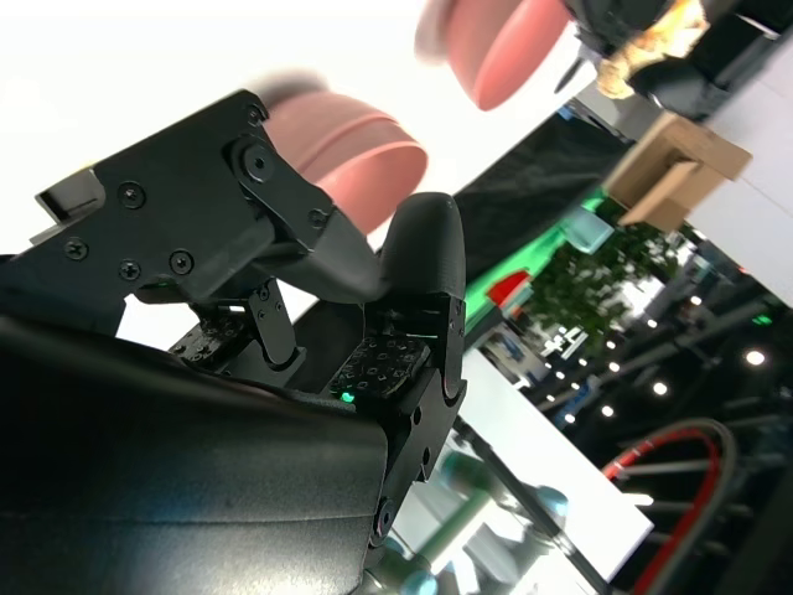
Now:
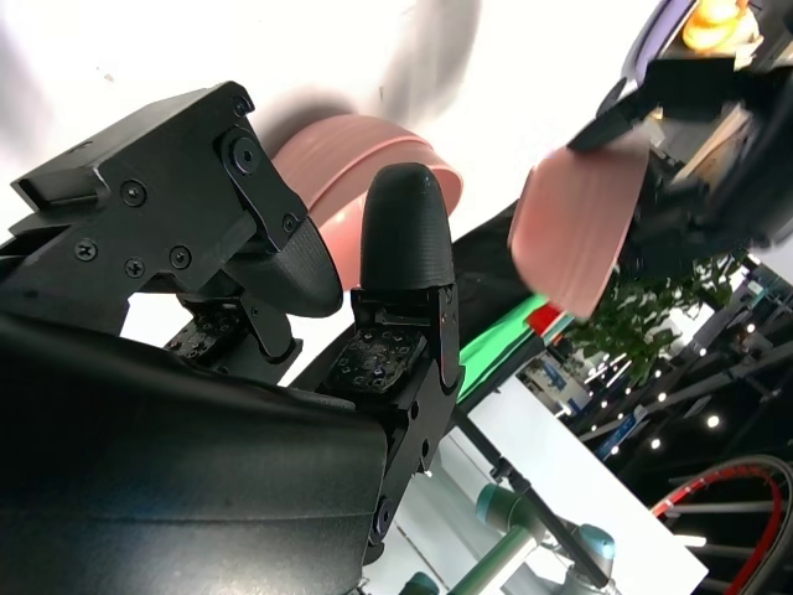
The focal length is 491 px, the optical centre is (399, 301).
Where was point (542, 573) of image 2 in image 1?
[500, 532]
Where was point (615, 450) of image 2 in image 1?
[571, 419]
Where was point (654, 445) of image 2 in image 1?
[606, 412]
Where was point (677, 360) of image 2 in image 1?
[629, 332]
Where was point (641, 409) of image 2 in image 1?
[594, 379]
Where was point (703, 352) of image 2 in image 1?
[652, 324]
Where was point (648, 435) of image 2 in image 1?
[600, 403]
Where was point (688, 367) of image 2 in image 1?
[638, 338]
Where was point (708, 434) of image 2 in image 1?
[655, 401]
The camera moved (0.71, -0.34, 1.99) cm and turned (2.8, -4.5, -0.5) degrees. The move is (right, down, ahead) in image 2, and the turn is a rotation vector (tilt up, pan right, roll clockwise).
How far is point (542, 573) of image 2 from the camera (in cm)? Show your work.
In image 1: (500, 532)
Lens distortion: small
With the camera's turn undone = (500, 532) rotated by (-2.8, 4.5, 0.5) degrees = (542, 568)
Shift in y = 568 - 573 = -5 px, too small to triangulate
Depth by eye ≈ 171.9 cm
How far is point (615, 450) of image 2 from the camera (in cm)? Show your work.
In image 1: (571, 419)
Lens distortion: small
With the camera's turn undone = (571, 419) rotated by (-2.8, 4.5, 0.5) degrees = (617, 451)
Shift in x = 617 - 615 = 2 px, too small to triangulate
Depth by eye ≈ 520.0 cm
